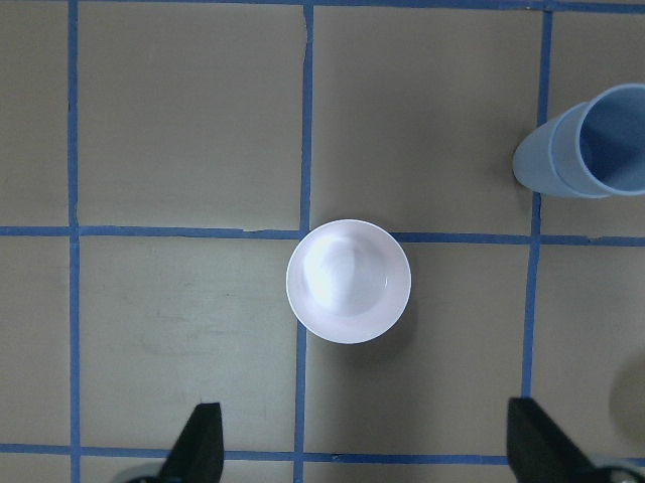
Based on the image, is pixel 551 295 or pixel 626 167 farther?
pixel 551 295

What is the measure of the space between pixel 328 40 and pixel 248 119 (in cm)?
11.3

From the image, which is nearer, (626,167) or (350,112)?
(626,167)

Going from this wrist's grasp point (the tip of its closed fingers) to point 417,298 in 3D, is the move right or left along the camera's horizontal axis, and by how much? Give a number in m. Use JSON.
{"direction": "right", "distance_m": 0.085}

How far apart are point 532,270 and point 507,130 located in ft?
0.48

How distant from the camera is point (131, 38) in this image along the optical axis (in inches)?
18.71

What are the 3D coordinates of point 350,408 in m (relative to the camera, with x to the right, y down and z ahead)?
(0.027, 0.176, 0.499)

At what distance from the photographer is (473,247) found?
19.20 inches

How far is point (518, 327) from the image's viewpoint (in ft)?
1.62

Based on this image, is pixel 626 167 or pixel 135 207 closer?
pixel 626 167

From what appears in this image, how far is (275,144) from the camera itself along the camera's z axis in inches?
18.96

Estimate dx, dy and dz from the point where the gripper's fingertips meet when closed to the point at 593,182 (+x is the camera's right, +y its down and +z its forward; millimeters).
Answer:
(189, -103, 190)

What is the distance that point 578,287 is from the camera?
490 mm

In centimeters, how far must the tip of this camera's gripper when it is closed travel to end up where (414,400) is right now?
36.5

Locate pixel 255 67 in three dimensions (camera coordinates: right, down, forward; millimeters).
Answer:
(-71, -179, 477)

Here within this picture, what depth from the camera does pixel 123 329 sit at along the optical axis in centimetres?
49.4

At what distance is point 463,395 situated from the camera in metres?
0.50

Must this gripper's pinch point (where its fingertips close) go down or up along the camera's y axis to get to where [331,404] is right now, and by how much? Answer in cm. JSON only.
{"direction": "down", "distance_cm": 11.4}

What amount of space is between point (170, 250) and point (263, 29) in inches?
9.67

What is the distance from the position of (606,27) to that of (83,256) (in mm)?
588

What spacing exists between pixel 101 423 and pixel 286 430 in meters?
0.20

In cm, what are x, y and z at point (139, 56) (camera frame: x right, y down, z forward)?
(-18.9, -19.1, 47.6)

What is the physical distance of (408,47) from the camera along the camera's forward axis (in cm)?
47.5

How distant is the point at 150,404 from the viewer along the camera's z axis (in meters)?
0.50

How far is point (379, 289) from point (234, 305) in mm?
153
